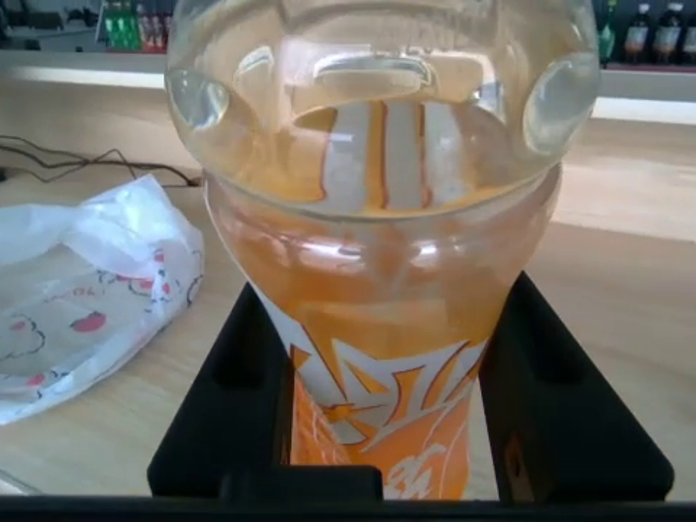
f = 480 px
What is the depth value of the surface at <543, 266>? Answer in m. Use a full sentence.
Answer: Along the camera's viewing axis, the surface at <543, 266> is 0.481 meters out.
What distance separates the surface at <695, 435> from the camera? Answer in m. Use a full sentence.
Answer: Looking through the camera, the surface at <695, 435> is about 0.311 meters away.
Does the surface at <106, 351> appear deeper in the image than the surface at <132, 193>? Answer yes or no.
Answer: no
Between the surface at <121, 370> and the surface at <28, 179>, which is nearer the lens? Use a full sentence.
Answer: Looking at the surface at <28, 179> and the surface at <121, 370>, what sits nearer the lens is the surface at <121, 370>.
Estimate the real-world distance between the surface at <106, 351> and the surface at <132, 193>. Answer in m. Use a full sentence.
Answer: The distance of the surface at <106, 351> from the surface at <132, 193> is about 0.225 meters.
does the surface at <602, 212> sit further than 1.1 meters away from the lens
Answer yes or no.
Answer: no
